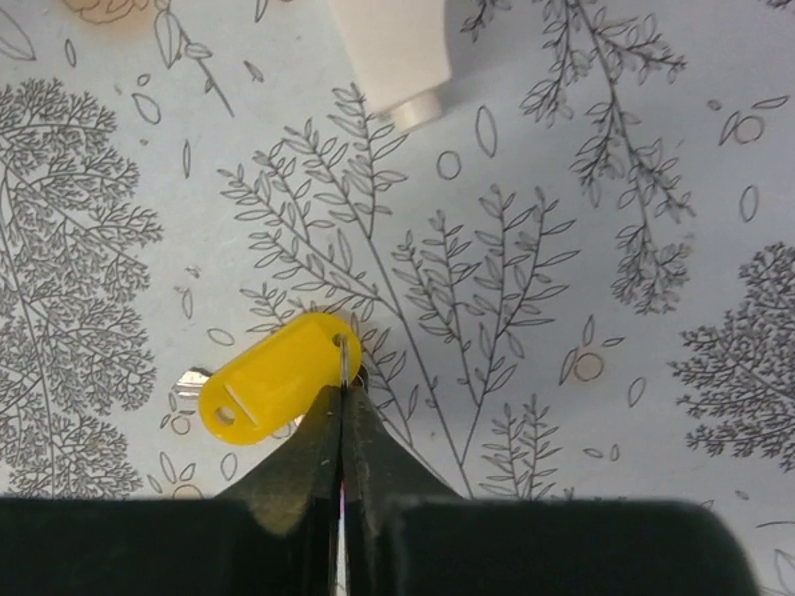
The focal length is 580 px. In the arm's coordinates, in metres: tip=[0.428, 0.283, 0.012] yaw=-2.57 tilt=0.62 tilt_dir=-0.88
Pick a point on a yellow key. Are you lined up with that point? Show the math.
Yellow key: at (259, 392)
Going straight down, the gripper lands at: (344, 388)
Offset right in the image ≈ -0.020 m
Offset up in the image ≈ 0.004 m
Image right, in the arm's axes = (cos(yaw), sin(yaw)) = (cos(-2.57), sin(-2.57)) = (-0.841, -0.541)
Image up, in the arm's axes = (-sin(yaw), cos(yaw)) = (0.541, -0.841)
Move = offset right × image right + offset up × image up = -0.020 × (-0.841, -0.541) + 0.004 × (0.541, -0.841) = (0.019, 0.007) m
New position = tip + move = (0.428, 0.283) + (0.019, 0.007) = (0.447, 0.290) m
Length of the move = √(0.019² + 0.007²) = 0.02025 m
Lined up (within 0.02 m)? 0.02025 ≥ 0.02, so no
